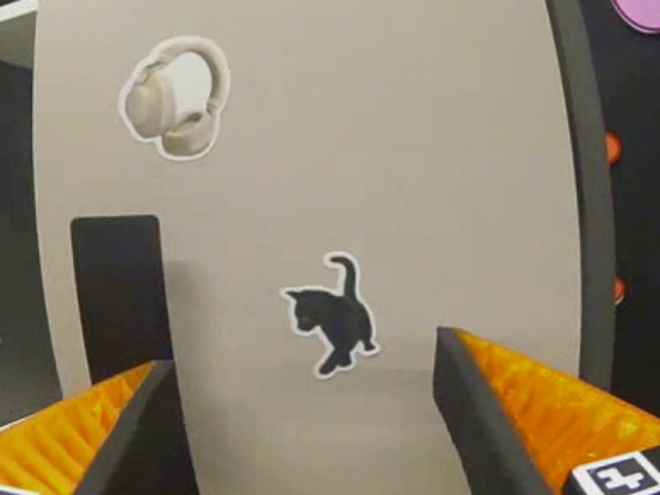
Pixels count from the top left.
[request] Let me check the distance from the surface at column 524, row 136 to the surface at column 614, row 9.
[reply] 25.6 inches
[request] Looking at this photo, is the surface at column 614, row 9 or the surface at column 478, row 305 farther from where the picture was taken?
[reply] The surface at column 614, row 9
[request] please estimate depth for the surface at column 26, row 375
[reply] 20.7 inches
